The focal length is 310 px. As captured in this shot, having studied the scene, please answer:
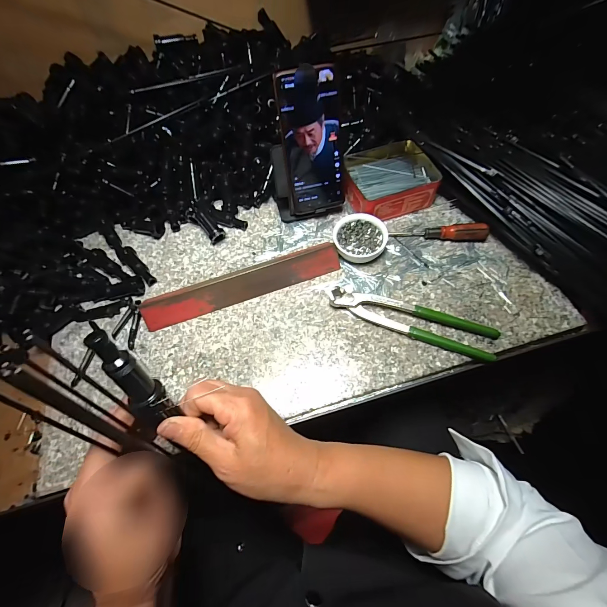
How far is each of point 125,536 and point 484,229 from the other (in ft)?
1.593

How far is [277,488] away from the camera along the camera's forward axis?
8.86 inches

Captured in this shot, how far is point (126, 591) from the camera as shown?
189 mm

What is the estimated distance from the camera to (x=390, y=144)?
487mm

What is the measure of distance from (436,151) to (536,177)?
0.419 ft

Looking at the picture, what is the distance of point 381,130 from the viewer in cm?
49.0

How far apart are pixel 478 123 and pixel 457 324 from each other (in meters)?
0.280

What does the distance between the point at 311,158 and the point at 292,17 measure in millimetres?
314

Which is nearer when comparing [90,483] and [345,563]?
[90,483]

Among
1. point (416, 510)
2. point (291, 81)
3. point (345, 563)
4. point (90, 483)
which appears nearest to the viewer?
point (90, 483)

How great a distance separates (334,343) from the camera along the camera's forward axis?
37.7cm

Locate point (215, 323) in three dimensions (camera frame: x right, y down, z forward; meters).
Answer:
(-0.113, 0.026, 0.397)

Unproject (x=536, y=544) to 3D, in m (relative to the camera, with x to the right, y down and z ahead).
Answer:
(0.172, 0.179, 0.231)

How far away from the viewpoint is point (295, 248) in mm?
448

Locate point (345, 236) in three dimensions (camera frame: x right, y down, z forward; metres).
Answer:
(0.060, -0.095, 0.439)

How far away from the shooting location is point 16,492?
0.341m

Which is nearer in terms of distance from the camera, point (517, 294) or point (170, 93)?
point (517, 294)

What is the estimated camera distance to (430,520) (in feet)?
0.818

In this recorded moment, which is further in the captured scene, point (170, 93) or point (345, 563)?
point (170, 93)

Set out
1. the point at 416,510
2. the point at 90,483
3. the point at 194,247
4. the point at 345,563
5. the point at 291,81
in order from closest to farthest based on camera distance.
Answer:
the point at 90,483 < the point at 416,510 < the point at 345,563 < the point at 291,81 < the point at 194,247

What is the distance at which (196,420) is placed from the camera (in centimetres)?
23.3

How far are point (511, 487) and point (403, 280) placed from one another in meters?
0.244

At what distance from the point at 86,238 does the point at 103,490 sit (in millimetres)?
404
